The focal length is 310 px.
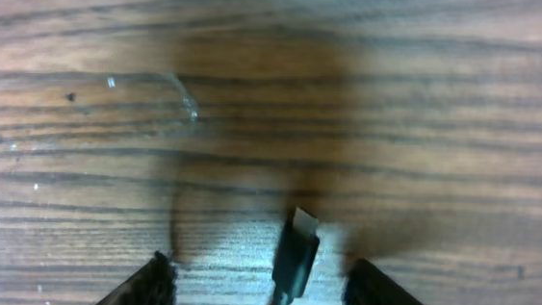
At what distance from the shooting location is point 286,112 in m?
0.086

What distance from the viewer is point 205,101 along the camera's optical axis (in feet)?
0.282

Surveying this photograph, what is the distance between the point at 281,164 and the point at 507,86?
63mm

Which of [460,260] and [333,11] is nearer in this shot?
[333,11]

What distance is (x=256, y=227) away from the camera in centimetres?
9.7

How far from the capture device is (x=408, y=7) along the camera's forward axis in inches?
3.02

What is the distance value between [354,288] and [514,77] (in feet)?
0.235

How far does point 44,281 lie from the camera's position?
0.353 ft

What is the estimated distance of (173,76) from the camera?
0.276 feet

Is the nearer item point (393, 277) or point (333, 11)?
point (333, 11)

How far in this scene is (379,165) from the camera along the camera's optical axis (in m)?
0.089

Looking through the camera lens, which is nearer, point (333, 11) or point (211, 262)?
point (333, 11)

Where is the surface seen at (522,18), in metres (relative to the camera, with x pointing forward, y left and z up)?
(0.077, -0.061, 0.033)

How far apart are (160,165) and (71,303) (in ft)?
0.219

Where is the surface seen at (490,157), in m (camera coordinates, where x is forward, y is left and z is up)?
(0.087, -0.062, -0.001)

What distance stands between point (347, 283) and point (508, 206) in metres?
0.054

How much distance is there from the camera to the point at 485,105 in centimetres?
8.3

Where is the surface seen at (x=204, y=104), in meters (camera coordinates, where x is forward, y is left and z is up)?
(0.086, 0.018, 0.013)

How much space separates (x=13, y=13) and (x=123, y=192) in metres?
0.055

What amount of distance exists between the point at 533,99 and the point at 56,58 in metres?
0.128

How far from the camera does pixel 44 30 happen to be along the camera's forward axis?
0.082 meters
